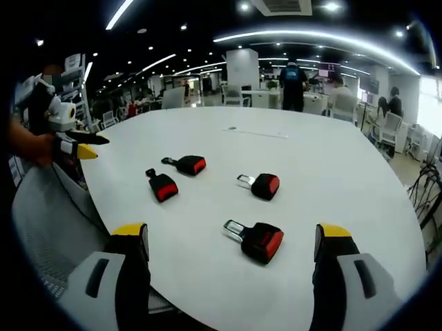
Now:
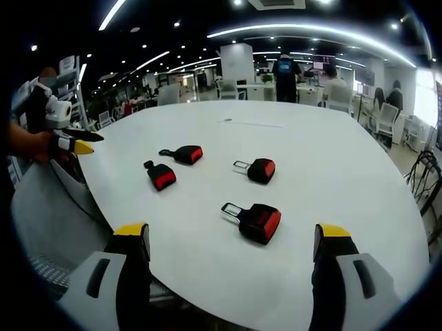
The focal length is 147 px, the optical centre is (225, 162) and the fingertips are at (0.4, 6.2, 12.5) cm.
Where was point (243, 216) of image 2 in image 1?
[245, 234]
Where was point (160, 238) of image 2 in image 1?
[161, 251]
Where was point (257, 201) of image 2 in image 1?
[260, 220]
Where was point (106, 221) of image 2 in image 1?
[105, 228]
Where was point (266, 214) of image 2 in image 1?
[268, 234]
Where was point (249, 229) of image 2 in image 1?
[251, 248]
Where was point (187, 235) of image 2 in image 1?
[188, 250]
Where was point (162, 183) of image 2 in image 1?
[164, 194]
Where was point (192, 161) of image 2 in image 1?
[195, 172]
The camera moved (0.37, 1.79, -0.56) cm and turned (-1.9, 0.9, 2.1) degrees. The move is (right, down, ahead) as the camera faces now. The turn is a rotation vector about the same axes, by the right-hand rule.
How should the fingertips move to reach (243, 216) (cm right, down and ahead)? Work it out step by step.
Match in image 1: (245, 234)
Lens distortion: too large to triangulate
Depth ≈ 19.6 cm
Right of the camera ≈ 2.5 cm
Down from the camera ≈ 7.6 cm
Offset = (right, down, depth) - fingertips = (2.5, 7.6, 19.6) - (0.4, 6.2, 12.5) = (2.1, 1.4, 7.1) cm
Between the fingers? no
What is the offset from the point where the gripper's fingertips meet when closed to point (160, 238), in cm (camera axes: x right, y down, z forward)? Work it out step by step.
Match in image 1: (161, 251)
Lens distortion: too large to triangulate
Depth ≈ 18.7 cm
Right of the camera ≈ -10.0 cm
Down from the camera ≈ 11.8 cm
Offset = (right, down, depth) - fingertips = (-10.0, 11.8, 18.7) - (0.4, 6.2, 12.5) = (-10.4, 5.6, 6.2) cm
Between the fingers? no
